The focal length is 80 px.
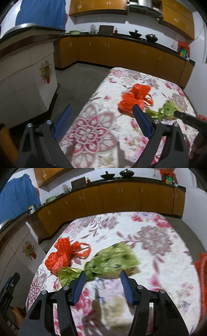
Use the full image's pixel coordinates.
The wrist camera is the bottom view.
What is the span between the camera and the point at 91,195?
1258 mm

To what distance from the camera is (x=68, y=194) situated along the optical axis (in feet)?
4.078

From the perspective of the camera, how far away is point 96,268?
17.3cm

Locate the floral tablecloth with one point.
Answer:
[161, 271]

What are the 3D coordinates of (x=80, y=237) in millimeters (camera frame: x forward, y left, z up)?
(310, 92, 59)

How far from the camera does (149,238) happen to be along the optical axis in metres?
0.226

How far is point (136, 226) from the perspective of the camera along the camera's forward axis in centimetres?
28.1

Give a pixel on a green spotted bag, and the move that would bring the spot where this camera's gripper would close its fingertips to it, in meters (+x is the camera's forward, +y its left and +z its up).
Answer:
[111,261], offset (0.044, -0.016, 0.017)

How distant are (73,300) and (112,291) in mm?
105

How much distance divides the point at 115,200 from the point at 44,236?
174.3 centimetres

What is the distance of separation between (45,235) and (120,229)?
6.103ft

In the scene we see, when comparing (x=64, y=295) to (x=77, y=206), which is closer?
(x=64, y=295)

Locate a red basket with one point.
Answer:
[202,275]

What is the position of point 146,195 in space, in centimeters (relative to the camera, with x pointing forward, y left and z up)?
(105.2, -80.8, 107.4)

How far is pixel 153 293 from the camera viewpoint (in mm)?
66

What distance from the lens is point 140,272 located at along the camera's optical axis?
0.534 ft

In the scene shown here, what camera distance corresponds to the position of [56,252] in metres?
0.215

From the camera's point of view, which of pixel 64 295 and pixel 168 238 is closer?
pixel 64 295

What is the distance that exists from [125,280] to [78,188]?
1757mm

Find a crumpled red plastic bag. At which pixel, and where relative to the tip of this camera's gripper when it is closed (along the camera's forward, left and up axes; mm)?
(61, 253), offset (80, 120, 32)

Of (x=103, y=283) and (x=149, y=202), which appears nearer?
(x=103, y=283)
